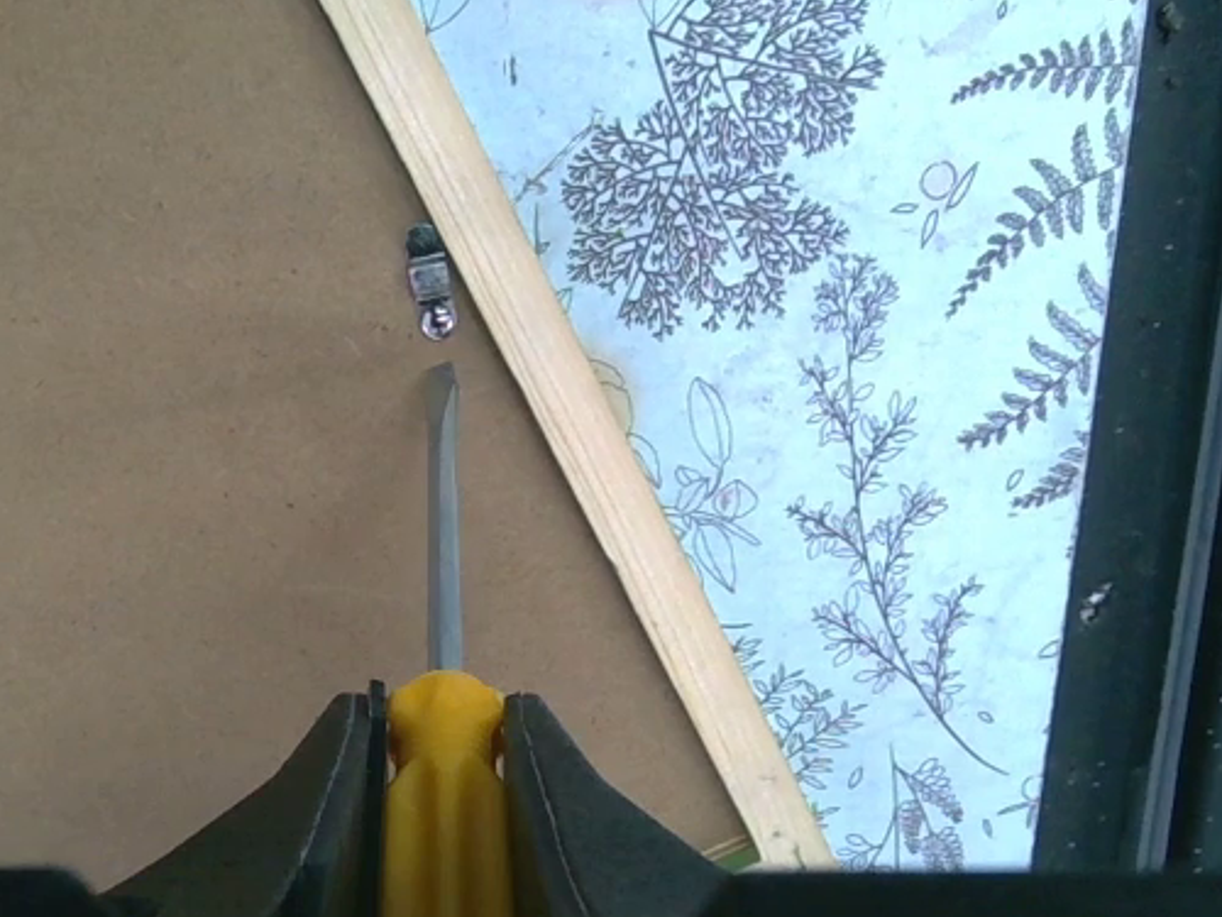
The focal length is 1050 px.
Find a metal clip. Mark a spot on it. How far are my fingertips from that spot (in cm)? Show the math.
Where the fingertips would meet: pixel (449, 706), depth ≈ 14.9 cm
Metal clip: pixel (426, 250), depth ≈ 21.6 cm
Forward = object depth − fingertip depth = 21.6 − 14.9 = 6.7 cm
Right of the fingertips ≈ -0.6 cm
Down from the fingertips ≈ -8.5 cm
Straight-line distance = √(forward² + right² + down²) = √(6.7² + (-0.6)² + (-8.5)²) = 10.8 cm
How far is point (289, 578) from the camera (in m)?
0.24
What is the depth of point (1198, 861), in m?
0.26
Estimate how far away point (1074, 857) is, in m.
0.26
